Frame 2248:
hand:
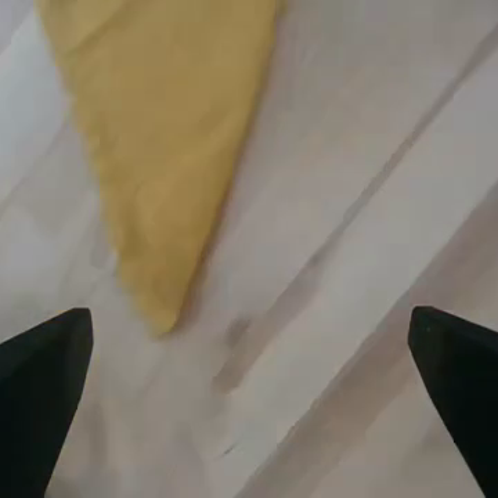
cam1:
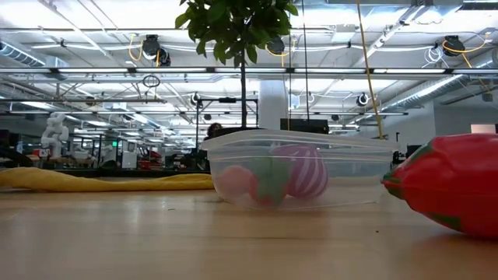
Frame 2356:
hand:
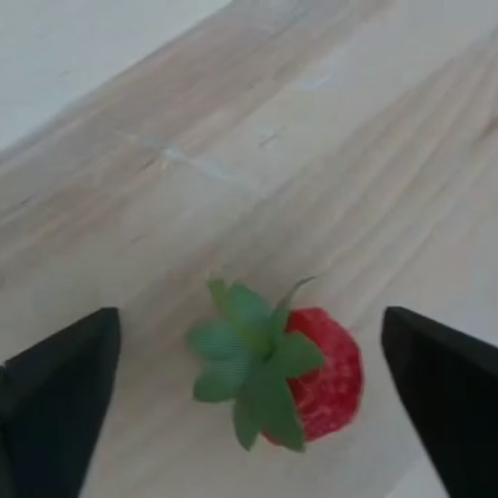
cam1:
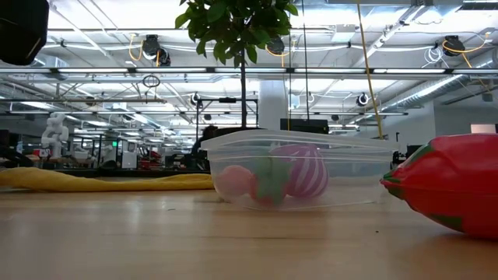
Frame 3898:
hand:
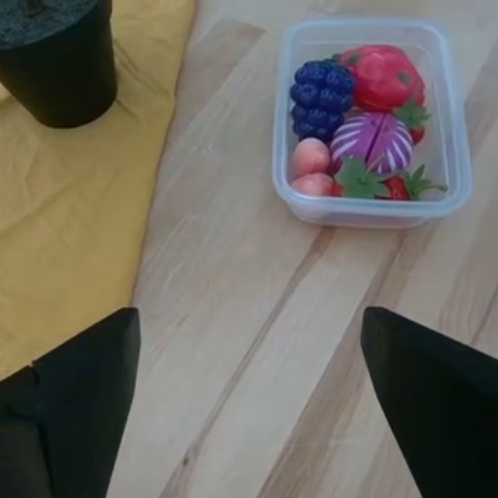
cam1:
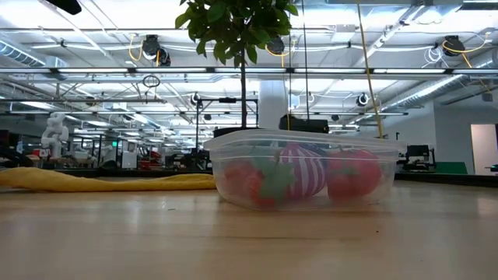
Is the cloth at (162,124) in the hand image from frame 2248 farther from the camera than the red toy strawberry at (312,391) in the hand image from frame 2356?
Yes.
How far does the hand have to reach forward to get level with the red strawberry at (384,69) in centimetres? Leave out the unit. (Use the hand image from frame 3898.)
25.2
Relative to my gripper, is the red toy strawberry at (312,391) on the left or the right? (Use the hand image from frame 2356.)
right
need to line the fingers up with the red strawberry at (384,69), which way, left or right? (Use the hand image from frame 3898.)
right
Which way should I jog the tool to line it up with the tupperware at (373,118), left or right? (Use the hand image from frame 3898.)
right
